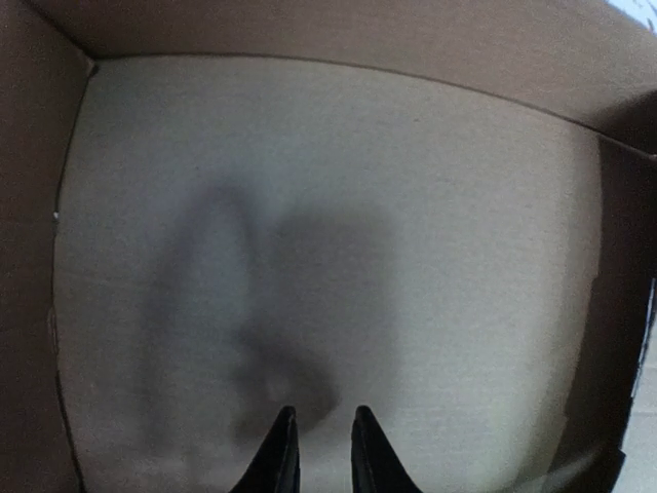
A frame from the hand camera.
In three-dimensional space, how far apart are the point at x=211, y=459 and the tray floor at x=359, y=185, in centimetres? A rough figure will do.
About 11 centimetres.
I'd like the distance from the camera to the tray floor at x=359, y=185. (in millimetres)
About 109 millimetres.
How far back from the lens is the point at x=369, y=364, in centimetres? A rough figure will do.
About 11 centimetres.
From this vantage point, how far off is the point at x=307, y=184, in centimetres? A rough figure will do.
About 11 centimetres.
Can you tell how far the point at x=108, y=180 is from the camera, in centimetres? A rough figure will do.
About 10 centimetres.
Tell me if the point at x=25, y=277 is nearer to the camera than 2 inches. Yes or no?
No.
